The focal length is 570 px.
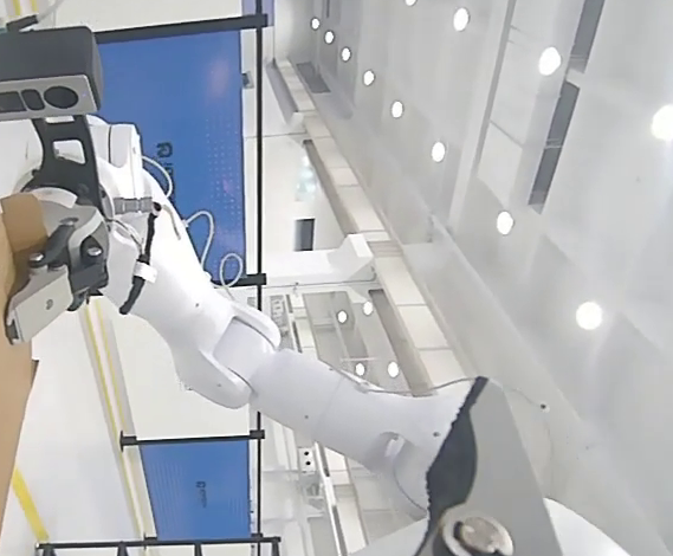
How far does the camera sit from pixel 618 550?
496 mm

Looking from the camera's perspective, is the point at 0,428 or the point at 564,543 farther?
the point at 564,543

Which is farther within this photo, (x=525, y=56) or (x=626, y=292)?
(x=525, y=56)

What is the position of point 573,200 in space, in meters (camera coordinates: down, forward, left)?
(-0.575, 5.072, -1.781)

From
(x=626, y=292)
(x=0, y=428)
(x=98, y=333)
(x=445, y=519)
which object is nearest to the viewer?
(x=445, y=519)

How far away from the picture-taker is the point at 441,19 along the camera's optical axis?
6.24 m

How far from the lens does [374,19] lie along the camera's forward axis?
7.18 metres

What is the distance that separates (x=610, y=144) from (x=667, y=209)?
65.9 cm

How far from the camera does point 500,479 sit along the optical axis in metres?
0.10

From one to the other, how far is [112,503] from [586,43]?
4922 mm

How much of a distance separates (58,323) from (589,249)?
3.99 metres

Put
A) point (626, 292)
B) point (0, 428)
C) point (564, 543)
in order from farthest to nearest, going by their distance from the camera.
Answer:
point (626, 292), point (564, 543), point (0, 428)

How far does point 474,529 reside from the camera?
87 mm

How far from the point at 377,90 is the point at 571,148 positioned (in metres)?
2.80

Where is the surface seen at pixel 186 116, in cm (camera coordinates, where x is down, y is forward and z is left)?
(-86.1, 302.4, 78.0)

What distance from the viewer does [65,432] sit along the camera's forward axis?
2727 mm

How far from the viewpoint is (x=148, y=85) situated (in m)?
2.91

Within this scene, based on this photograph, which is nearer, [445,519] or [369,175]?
[445,519]

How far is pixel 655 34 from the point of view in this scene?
4456mm

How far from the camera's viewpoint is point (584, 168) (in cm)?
497.3

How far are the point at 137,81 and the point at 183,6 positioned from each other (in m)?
0.42

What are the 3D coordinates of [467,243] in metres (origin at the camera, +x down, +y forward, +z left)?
(-0.316, 6.057, -1.224)

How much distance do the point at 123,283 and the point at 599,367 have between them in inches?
195.26
